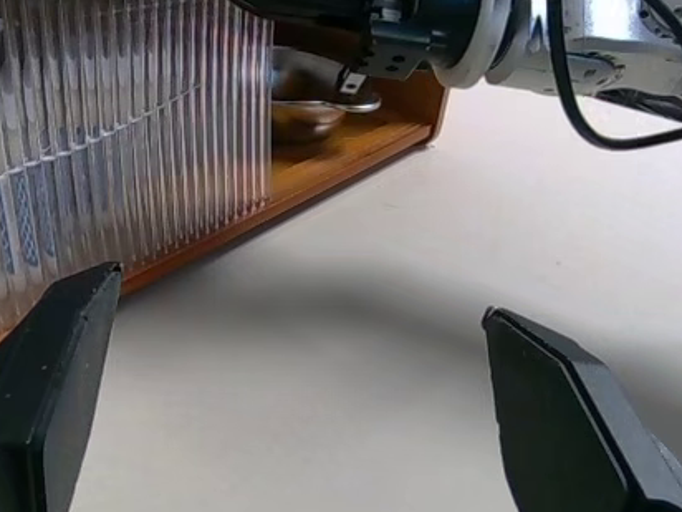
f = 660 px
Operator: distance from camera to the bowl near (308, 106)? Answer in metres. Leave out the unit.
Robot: 0.43
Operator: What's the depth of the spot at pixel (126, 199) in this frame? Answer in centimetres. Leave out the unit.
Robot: 29
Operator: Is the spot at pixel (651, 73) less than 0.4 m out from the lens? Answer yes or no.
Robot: Yes
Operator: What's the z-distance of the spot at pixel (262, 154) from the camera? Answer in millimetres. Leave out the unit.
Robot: 368
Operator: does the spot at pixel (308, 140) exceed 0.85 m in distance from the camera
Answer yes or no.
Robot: No
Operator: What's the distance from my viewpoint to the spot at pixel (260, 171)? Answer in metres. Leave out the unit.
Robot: 0.37
